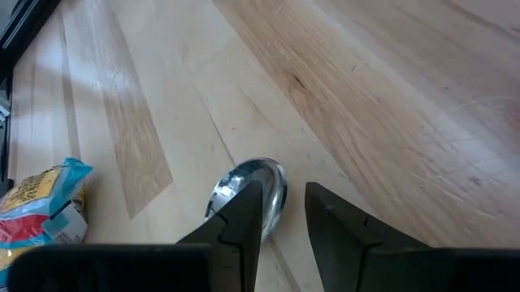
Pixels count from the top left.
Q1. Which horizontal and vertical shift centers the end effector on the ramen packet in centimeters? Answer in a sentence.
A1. Adjust 15.3 cm left and 4.1 cm down.

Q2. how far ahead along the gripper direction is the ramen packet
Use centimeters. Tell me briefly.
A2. Approximately 5.0 cm.

